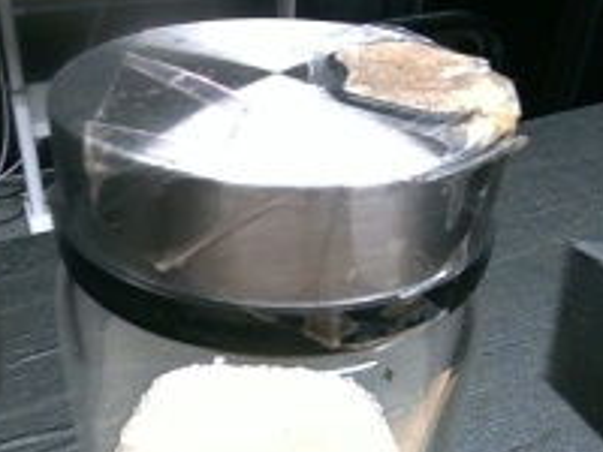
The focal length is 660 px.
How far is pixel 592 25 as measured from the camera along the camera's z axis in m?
1.282

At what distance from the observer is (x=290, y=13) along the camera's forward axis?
2048mm

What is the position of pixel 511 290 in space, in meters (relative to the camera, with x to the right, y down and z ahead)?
(0.077, 0.024, 0.258)

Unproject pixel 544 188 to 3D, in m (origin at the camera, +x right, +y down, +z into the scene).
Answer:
(0.112, -0.018, 0.325)

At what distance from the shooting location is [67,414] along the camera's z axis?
18.8cm

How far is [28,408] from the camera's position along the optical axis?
18.8cm

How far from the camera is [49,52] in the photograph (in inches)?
74.68

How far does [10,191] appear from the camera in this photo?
2.024 meters

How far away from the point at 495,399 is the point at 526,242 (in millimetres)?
97

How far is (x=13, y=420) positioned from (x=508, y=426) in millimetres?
145

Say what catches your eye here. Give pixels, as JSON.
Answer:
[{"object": "jar", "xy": [275, 326]}]

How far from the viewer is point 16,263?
0.811 feet

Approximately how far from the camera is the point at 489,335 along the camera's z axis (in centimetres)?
23.5

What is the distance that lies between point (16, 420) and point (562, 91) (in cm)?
136.5

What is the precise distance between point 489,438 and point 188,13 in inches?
78.99
